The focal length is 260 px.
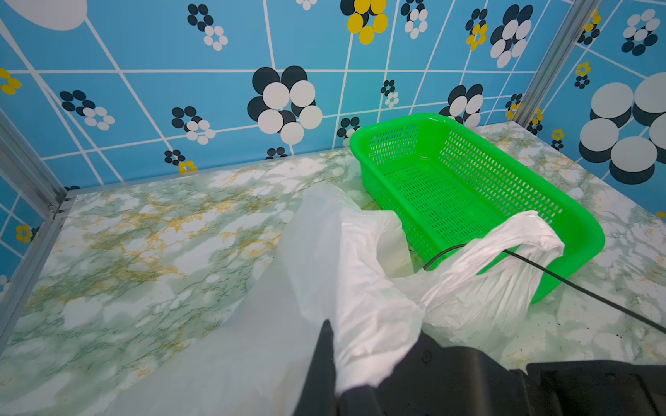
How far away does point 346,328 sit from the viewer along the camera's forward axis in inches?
3.47

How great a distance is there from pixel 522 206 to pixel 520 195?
20mm

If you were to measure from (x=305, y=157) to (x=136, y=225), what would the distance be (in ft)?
1.119

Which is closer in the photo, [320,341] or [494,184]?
[320,341]

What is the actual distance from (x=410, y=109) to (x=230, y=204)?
0.488m

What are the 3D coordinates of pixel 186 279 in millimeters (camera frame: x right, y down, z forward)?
(-216, 97, 395)

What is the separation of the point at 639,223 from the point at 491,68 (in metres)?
0.443

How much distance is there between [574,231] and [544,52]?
542 millimetres

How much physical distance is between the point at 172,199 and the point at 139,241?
0.091 m

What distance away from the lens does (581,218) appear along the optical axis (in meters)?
0.397

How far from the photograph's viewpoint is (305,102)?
0.555 metres

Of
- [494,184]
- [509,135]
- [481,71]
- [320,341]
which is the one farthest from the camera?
[509,135]

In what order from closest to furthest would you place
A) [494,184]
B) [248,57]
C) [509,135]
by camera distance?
[248,57], [494,184], [509,135]

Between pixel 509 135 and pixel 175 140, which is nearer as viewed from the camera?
pixel 175 140

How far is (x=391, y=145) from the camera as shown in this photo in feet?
1.841

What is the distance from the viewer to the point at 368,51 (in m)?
0.522

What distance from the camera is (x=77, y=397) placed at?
0.305 metres

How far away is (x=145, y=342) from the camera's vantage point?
34.2 centimetres

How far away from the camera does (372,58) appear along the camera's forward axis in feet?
1.761

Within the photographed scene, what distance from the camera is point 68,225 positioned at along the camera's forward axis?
1.459 ft

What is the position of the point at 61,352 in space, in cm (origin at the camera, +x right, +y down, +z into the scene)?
(-32.6, 16.0, 33.1)

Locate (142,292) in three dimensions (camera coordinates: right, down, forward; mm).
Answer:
(-270, 109, 381)

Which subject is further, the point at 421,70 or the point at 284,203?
the point at 421,70
